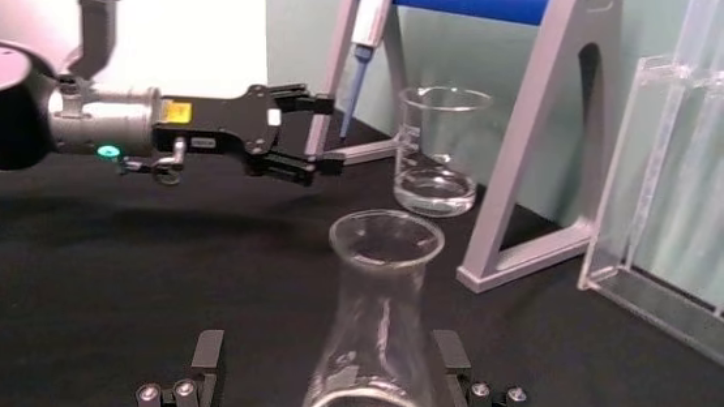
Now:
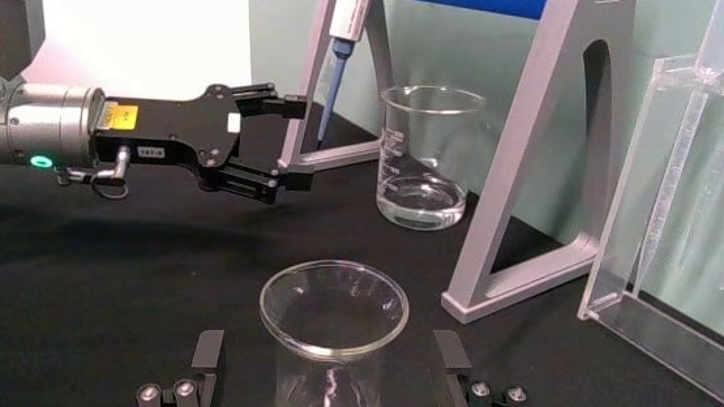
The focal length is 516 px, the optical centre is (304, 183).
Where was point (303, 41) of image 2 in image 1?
[319, 48]
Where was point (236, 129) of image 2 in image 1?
[276, 123]
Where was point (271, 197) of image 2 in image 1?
[309, 181]
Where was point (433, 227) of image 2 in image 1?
[446, 214]
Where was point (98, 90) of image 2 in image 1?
[157, 89]
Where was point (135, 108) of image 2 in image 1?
[188, 105]
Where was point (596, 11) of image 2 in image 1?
[588, 18]
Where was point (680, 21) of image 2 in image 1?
[662, 27]
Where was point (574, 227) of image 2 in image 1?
[573, 213]
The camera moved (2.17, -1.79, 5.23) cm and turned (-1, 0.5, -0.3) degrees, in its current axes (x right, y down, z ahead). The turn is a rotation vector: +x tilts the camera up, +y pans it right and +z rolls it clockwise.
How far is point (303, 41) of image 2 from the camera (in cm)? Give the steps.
Same point in image 1: (319, 48)
Lens distortion: small
With the camera's turn undone = (319, 48) rotated by (1, -0.5, 0.3) degrees = (315, 38)
Shift in x = 315 - 303 = 12 px
Pixels from centre = 315 - 304 = 11 px
Depth = (focal length · move right - pixels from centre · move ahead) / shift = (516 · 2.17 - 11 · 5.23) / 12 = (1119.72 - 57.53) / 12 = 1062.19 / 12 = 88.5 cm
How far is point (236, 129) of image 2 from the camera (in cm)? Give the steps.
Same point in image 1: (276, 123)
Lens distortion: small
With the camera's turn undone = (276, 123) rotated by (1, -0.5, 0.3) degrees = (272, 114)
Shift in x = 272 - 236 = 36 px
Pixels from centre = 272 - 304 = -32 px
Depth = (focal length · move right - pixels from centre · move ahead) / shift = (516 · 2.17 - (-32) · 5.23) / 36 = (1119.72 - (-167.36)) / 36 = 1287.08 / 36 = 35.8 cm
